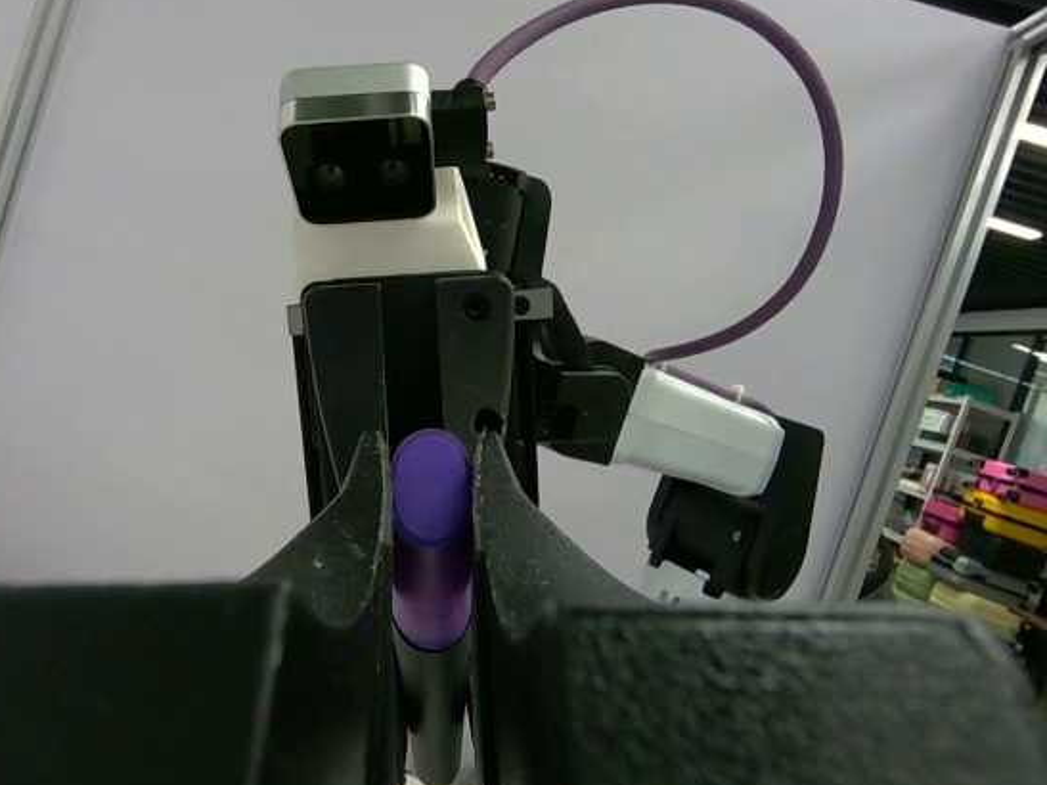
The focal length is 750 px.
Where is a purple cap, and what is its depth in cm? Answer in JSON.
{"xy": [431, 468], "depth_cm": 12.3}
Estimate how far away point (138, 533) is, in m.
0.86
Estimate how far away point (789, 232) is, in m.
0.79
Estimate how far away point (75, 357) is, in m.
0.86
